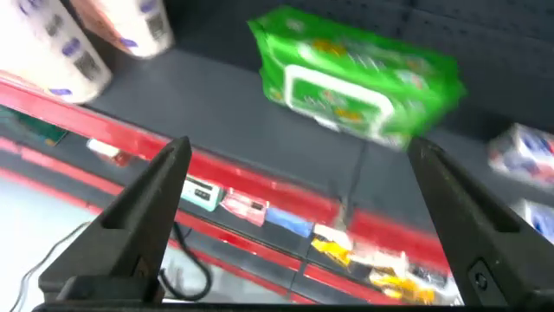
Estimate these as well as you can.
Tell which is farther away: the point at column 261, row 40 or the point at column 486, row 67.
(1) the point at column 261, row 40
(2) the point at column 486, row 67
(2)
Distance of the point at column 280, row 189 from the lens?
(1) 13 inches
(2) 25 inches
(3) 50 inches
(1)
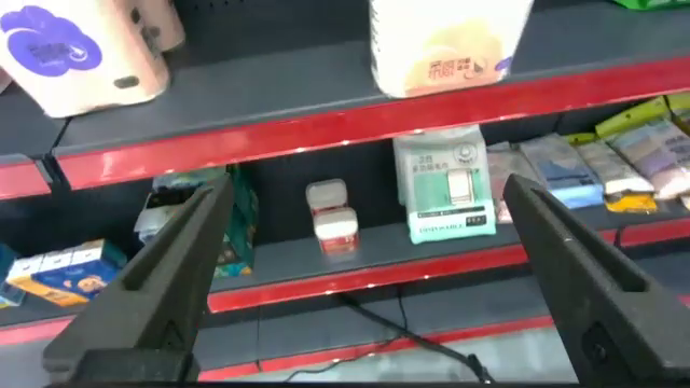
Tell which is farther away: the point at column 534, row 341 or the point at column 281, row 215.
(1) the point at column 534, row 341
(2) the point at column 281, row 215
(1)
Distance of the point at column 662, row 225 from the lens?
(1) 51 inches
(2) 28 inches
(3) 16 inches
(2)
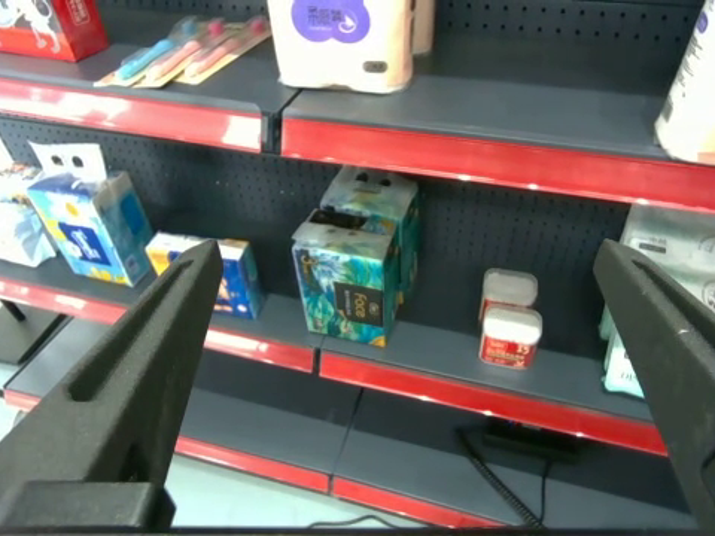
Tell which is farther away: the point at column 684, row 24 or the point at column 565, row 118.
(1) the point at column 684, row 24
(2) the point at column 565, row 118
(1)
Distance of the point at column 8, row 417 from the lens?
(1) 25 inches
(2) 47 inches
(2)
